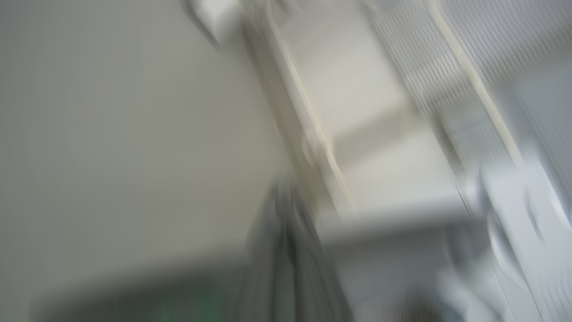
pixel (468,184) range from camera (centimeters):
37
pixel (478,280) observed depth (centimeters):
37
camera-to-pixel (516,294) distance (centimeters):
35
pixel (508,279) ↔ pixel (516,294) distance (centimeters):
3
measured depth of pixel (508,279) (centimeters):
36
